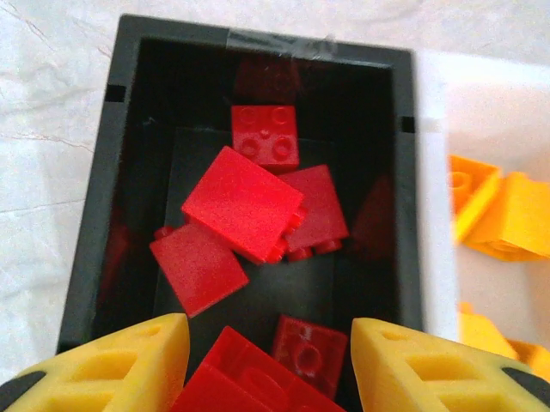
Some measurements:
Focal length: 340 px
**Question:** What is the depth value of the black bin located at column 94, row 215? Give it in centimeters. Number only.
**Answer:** 11.4

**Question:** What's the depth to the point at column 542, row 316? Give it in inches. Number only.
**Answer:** 7.8

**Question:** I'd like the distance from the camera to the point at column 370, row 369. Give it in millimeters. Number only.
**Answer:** 62

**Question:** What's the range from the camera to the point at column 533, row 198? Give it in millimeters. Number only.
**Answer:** 181

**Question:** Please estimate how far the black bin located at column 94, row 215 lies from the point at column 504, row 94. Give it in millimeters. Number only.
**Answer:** 175

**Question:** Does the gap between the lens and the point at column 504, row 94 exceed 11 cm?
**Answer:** Yes.

